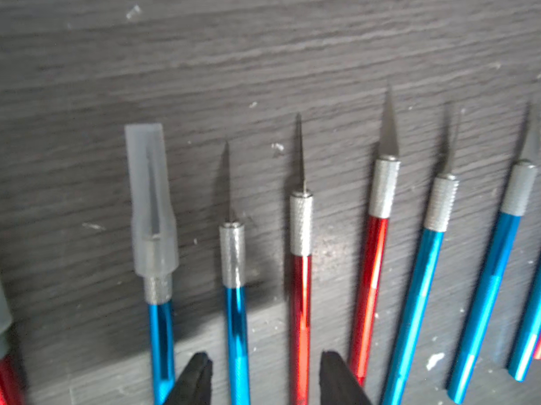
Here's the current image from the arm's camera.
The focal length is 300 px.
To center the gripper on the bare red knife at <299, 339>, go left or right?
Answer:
The answer is right.
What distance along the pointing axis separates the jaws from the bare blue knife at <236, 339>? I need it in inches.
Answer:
Estimated 0.4in.
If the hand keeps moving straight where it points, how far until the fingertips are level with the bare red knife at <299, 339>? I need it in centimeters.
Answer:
1.6cm along the approach axis.
